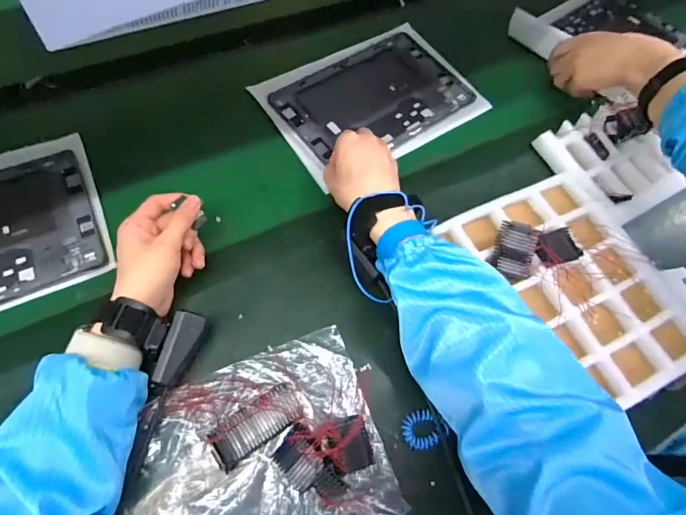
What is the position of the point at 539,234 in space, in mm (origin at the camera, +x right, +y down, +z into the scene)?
(219, -25, 478)

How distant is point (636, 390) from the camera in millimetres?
433

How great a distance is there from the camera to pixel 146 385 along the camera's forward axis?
38.9 centimetres

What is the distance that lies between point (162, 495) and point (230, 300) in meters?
0.183

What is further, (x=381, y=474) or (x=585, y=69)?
(x=585, y=69)

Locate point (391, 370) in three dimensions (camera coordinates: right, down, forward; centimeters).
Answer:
(4.9, 11.5, 43.4)

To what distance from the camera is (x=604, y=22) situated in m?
0.752

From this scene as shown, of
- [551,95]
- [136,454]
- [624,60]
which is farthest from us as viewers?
[551,95]

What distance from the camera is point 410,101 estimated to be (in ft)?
2.012

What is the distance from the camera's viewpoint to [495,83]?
2.127 ft

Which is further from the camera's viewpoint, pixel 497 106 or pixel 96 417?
pixel 497 106

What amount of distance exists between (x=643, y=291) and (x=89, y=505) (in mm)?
567

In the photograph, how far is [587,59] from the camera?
569 mm

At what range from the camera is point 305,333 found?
44.8 centimetres

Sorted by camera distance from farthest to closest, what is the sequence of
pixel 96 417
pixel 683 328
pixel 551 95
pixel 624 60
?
pixel 551 95 > pixel 624 60 > pixel 683 328 > pixel 96 417

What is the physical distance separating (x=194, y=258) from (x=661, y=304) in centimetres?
51.1

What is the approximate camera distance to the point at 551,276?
18.48 inches

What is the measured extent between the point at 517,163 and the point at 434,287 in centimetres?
28.1

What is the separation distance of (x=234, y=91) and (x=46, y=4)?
0.246 meters

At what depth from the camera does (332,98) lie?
60.2cm

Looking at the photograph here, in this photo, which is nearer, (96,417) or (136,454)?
(96,417)

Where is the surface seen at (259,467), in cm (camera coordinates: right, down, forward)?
(-7.7, 19.3, 39.3)

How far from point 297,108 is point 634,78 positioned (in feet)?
1.389
